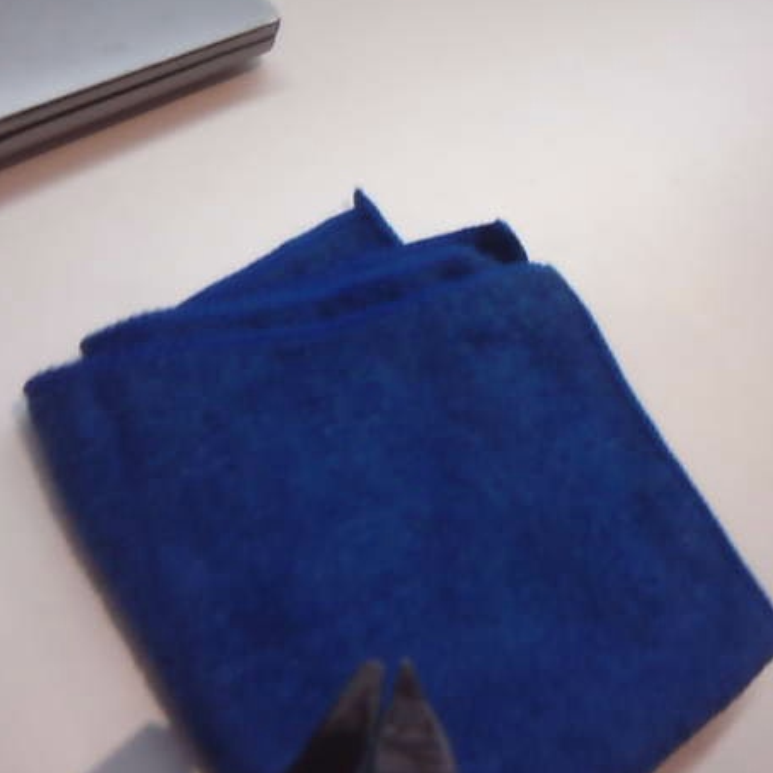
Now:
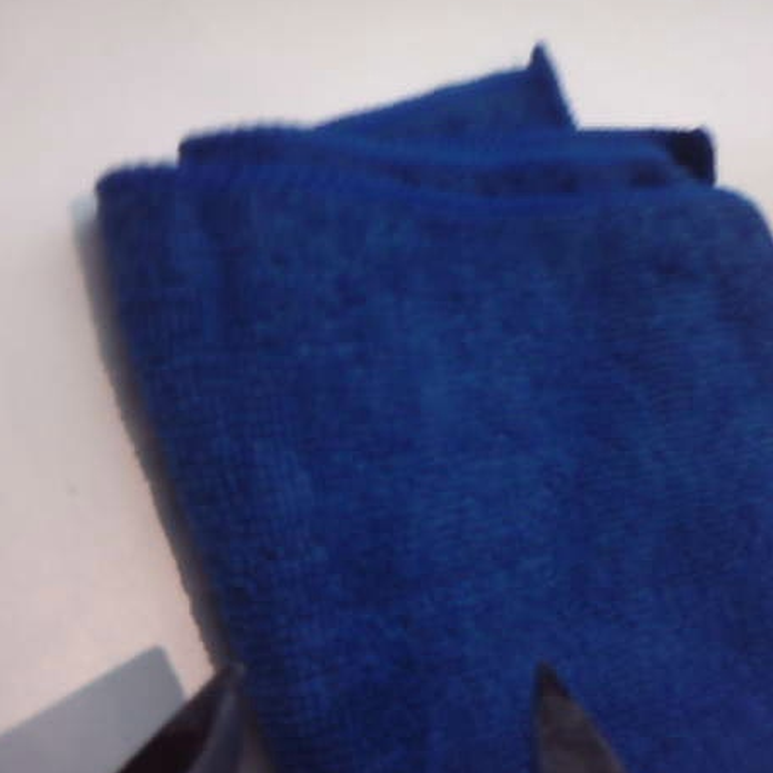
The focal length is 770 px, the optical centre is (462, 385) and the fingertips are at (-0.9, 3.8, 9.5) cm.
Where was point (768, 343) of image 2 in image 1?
[582, 374]
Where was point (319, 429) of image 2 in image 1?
[206, 527]
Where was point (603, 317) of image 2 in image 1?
[437, 387]
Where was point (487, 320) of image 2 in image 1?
[340, 413]
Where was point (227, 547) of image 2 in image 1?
[152, 628]
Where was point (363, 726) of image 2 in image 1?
[275, 733]
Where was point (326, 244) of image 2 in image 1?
[191, 391]
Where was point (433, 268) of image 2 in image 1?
[288, 385]
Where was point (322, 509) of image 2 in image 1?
[218, 584]
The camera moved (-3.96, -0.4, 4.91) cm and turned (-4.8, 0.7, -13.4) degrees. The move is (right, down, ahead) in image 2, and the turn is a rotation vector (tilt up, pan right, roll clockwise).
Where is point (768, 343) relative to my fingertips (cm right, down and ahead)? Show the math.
Match in image 1: (582, 374)
Lens distortion: small
Corrected for the turn = (582, 374) rotated by (4.8, -0.7, 13.4) degrees = (580, 337)
Parallax in x = 580 − 768 = -188 px
Pixels from centre = 580 − 462 = 118 px
Depth = (focal length × move right − pixels from centre × move ahead) ÷ parallax = (770 × (-3.96) − 118 × 4.91) ÷ (-188) = (-3049.2 − 579.38) ÷ (-188) = -3628.58 ÷ (-188) = 19.3 cm
Right of the camera = (x − centre x) × depth ÷ focal length = (768 − 462) × 19.3 ÷ 770 = 7.7 cm
Down from the camera = (y − centre y) × depth ÷ focal length = (343 − 385) × 19.3 ÷ 770 = -1.1 cm
Offset = (right, down, depth) − fingertips = (7.7, -1.1, 19.3) − (-0.9, 3.8, 9.5) = (8.6, -4.9, 9.8) cm
Between the fingers? no
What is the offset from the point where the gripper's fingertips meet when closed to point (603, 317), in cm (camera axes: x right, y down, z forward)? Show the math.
Match in image 1: (437, 387)
Lens distortion: small
Corrected for the turn = (437, 387) rotated by (4.8, -0.7, 13.4) degrees = (435, 316)
Parallax in x = 435 − 603 = -168 px
Pixels from centre = 435 − 462 = -27 px
Depth = (focal length × move right − pixels from centre × move ahead) ÷ parallax = (770 × (-3.96) − (-27) × 4.91) ÷ (-168) = (-3049.2 − (-132.57)) ÷ (-168) = -2916.63 ÷ (-168) = 17.4 cm
Right of the camera = (x − centre x) × depth ÷ focal length = (603 − 462) × 17.4 ÷ 770 = 3.2 cm
Down from the camera = (y − centre y) × depth ÷ focal length = (317 − 385) × 17.4 ÷ 770 = -1.5 cm
Offset = (right, down, depth) − fingertips = (3.2, -1.5, 17.4) − (-0.9, 3.8, 9.5) = (4.1, -5.3, 7.9) cm
Between the fingers? no
